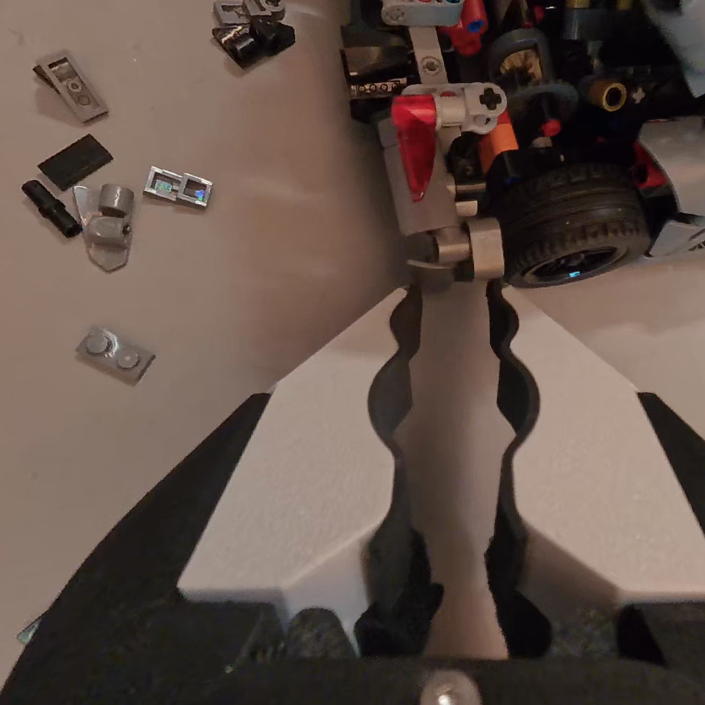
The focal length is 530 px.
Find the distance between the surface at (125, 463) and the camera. 15 cm.
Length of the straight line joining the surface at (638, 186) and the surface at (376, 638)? 14 cm.
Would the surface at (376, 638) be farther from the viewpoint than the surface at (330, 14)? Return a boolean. False
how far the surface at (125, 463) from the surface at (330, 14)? 15 cm.
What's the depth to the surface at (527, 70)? 14 cm.
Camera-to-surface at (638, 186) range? 13 cm.
